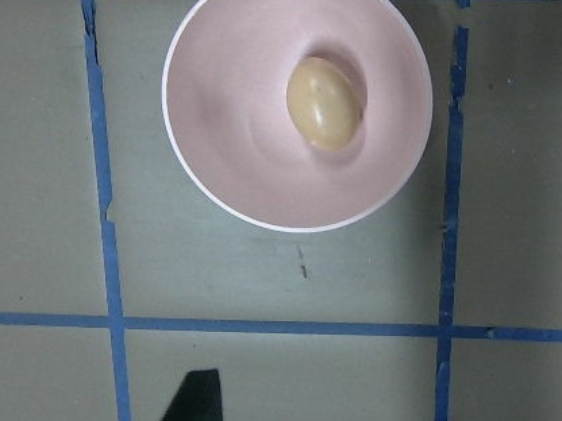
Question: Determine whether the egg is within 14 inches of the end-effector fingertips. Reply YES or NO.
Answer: YES.

